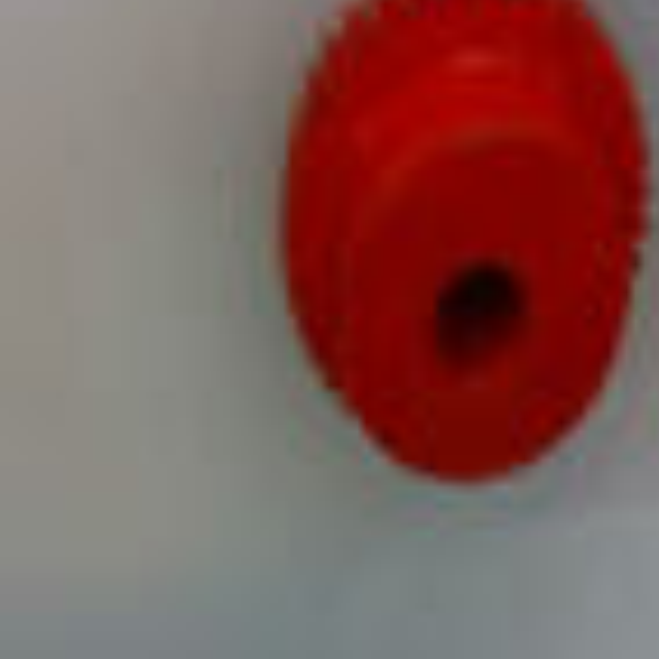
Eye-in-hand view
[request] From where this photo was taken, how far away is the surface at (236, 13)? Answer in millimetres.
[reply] 232 millimetres.
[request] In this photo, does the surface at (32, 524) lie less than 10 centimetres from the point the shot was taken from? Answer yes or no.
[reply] No.
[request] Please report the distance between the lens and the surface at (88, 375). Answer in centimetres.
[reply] 27.7 centimetres.
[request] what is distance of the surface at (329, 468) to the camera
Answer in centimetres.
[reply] 28.2 centimetres.
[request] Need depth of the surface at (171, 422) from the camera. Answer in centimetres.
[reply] 28.3 centimetres.
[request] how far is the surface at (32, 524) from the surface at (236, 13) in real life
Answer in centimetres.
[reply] 23.4 centimetres.
